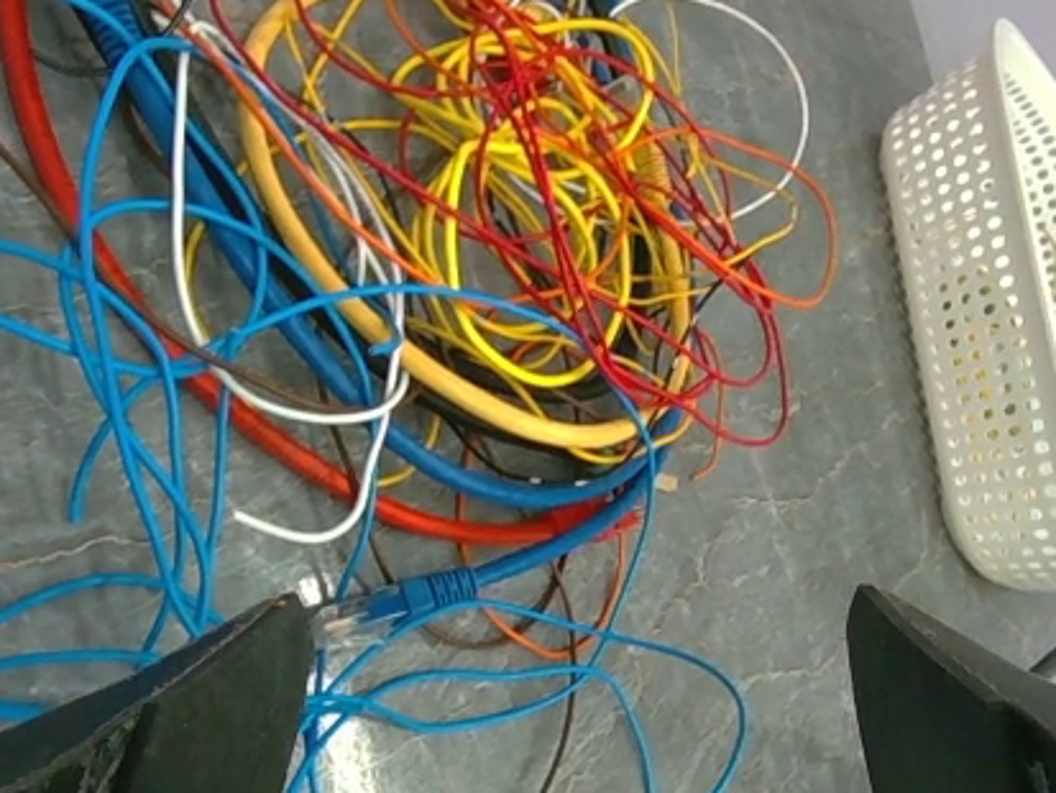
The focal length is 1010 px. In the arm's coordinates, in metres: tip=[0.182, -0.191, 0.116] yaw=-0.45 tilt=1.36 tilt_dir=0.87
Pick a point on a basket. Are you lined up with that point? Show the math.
Basket: pixel (1047, 433)
Where the gripper would land, going straight down: (203, 700)
Error right in the image ≈ 0.404 m
Error up in the image ≈ 0.177 m
Image right, in the arm's axes = (cos(yaw), sin(yaw)) = (cos(-0.45), sin(-0.45)) = (0.900, -0.435)
Image up, in the arm's axes = (-sin(yaw), cos(yaw)) = (0.435, 0.900)
Move = error right × image right + error up × image up = 0.404 × (0.900, -0.435) + 0.177 × (0.435, 0.900) = (0.441, -0.016) m
New position = tip + move = (0.182, -0.191) + (0.441, -0.016) = (0.623, -0.207) m
Distance to move = √(0.441² + (-0.016)²) = 0.441 m
Lined up (within 0.02 m)? 0.441 ≥ 0.02, so no
